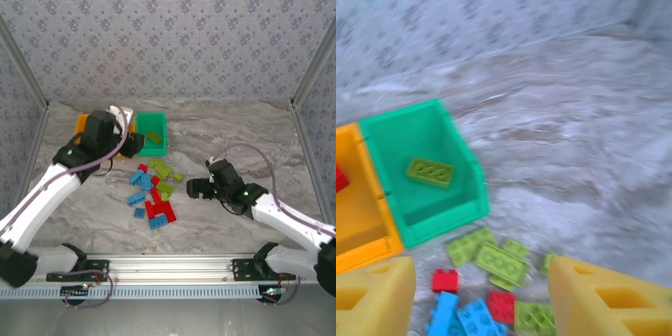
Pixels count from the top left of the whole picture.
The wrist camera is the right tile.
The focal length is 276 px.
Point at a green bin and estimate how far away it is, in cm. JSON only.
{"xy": [460, 210], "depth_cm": 35.8}
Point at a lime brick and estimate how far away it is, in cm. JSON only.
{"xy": [430, 171], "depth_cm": 41.7}
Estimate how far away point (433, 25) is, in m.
0.501
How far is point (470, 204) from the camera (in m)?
0.362
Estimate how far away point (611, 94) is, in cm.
56.1
